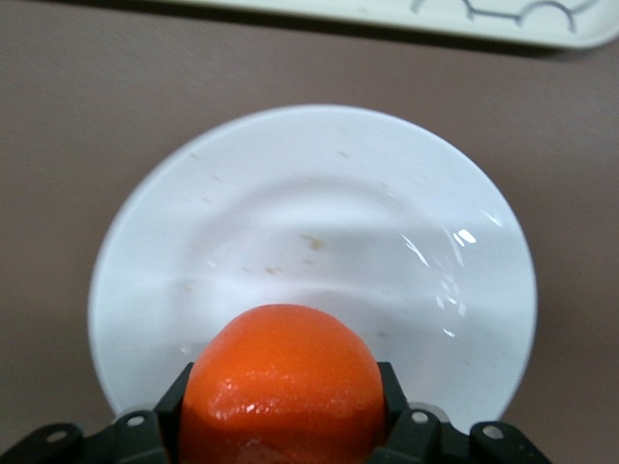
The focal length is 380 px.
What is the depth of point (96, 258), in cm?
20.7
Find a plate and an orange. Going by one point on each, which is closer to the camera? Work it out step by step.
Plate: at (344, 212), depth: about 19.6 cm
Orange: at (284, 391), depth: about 10.7 cm
Depths: 10.7 < 19.6
Closer: orange
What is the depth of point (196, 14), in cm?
18.3
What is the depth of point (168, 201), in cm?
17.2
